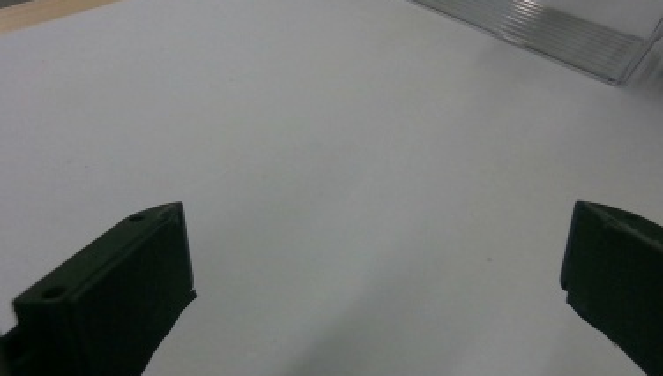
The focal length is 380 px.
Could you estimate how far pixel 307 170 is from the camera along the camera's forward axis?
212 mm

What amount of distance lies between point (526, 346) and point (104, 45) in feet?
1.074

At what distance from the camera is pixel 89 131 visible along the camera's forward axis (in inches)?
8.80

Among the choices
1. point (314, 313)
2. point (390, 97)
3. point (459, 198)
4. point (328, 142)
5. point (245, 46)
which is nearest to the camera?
point (314, 313)

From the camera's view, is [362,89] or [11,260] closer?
[11,260]

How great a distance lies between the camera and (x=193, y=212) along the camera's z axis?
0.189 metres

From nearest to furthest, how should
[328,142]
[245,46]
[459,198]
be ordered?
[459,198], [328,142], [245,46]

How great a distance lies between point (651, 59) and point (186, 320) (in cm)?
40.8

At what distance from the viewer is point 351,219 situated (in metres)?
0.192

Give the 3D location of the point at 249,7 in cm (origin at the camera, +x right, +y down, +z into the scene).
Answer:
(-7.2, -15.9, 33.7)

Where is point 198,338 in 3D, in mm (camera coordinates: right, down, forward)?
(-52, 58, 150)

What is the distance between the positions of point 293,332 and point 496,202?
127 mm

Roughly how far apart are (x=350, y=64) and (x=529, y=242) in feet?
0.579

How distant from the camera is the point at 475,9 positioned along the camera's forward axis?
0.354 meters

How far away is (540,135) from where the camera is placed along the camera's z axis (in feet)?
0.801

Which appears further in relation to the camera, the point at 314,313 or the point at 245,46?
the point at 245,46

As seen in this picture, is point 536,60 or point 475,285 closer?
point 475,285

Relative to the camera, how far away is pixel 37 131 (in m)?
0.221

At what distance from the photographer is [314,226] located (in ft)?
0.617

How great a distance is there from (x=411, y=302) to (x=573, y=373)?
0.223 ft

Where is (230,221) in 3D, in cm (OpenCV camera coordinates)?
(-4.9, 1.6, 18.7)

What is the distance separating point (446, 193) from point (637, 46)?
266 mm

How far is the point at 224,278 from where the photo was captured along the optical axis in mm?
167
